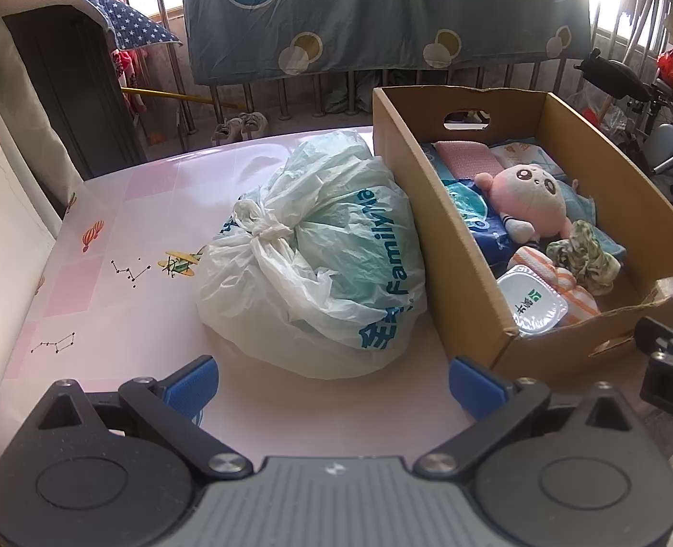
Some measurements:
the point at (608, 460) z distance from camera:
5 cm.
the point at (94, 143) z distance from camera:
64 cm.
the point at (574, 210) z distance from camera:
36 cm.
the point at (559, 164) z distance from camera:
44 cm.
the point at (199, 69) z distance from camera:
118 cm.
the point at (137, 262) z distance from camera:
41 cm.
